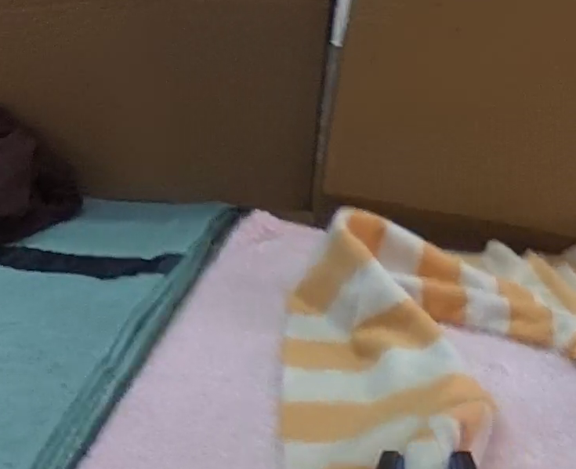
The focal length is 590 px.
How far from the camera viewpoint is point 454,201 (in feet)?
1.395

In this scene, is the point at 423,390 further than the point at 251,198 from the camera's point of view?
No

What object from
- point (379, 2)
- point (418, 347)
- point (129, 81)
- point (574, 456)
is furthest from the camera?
point (129, 81)

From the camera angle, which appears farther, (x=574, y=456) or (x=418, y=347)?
(x=418, y=347)

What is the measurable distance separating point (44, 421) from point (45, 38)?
0.372m

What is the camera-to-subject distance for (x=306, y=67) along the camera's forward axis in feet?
1.452

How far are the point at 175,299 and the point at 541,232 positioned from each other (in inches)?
10.94

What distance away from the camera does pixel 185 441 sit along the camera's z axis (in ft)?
0.689

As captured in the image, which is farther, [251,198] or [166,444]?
[251,198]

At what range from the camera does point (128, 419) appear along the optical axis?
22.0 centimetres

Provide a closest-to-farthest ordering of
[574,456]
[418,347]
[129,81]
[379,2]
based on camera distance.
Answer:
[574,456] → [418,347] → [379,2] → [129,81]

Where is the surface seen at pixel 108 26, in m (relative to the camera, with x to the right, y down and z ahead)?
(-0.157, -0.174, 0.456)

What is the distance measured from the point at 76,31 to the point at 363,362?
14.89 inches

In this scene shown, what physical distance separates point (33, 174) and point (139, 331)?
21.8cm

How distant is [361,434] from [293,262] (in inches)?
6.56

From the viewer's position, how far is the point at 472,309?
311mm

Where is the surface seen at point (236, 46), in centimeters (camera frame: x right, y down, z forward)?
(-4.6, -14.7, 44.6)

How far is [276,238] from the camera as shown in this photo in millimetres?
397

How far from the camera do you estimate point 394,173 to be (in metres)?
0.428

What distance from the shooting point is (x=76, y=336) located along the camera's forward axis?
0.278 metres

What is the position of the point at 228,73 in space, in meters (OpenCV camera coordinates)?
(-0.051, -0.127, 0.454)

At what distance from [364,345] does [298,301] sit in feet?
0.194

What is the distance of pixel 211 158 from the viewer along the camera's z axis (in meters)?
0.481
